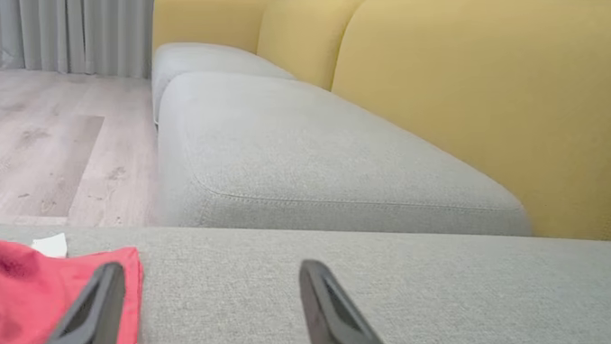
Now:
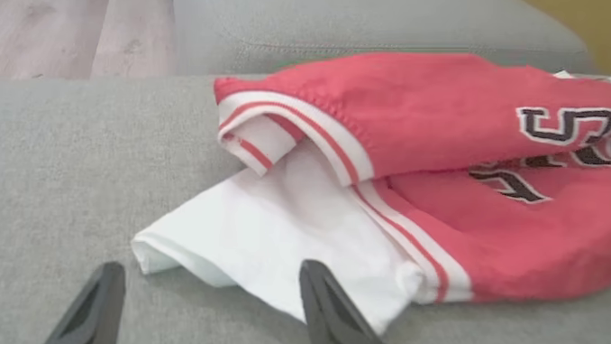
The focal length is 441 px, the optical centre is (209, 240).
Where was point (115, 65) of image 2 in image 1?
[99, 190]
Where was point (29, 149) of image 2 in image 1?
out of view
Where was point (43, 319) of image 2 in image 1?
out of view
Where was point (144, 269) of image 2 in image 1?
out of view
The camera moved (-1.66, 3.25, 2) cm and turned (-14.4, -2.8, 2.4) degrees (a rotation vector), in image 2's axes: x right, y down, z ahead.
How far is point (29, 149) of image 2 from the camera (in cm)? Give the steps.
Same point in image 1: out of view, so can't triangulate
Estimated depth ≈ 26.3 cm
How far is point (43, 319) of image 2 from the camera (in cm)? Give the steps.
Same point in image 1: out of view, so can't triangulate
Estimated depth ≈ 17.0 cm
